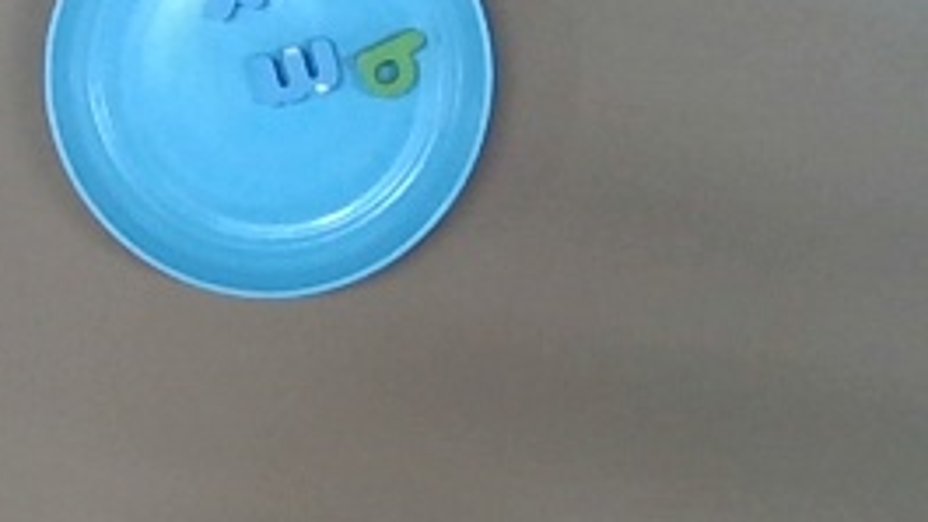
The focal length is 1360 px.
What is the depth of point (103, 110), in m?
0.624
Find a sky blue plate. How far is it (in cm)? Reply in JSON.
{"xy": [169, 159], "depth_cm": 63.3}
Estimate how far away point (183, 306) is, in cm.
65.2
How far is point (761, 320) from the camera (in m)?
0.643
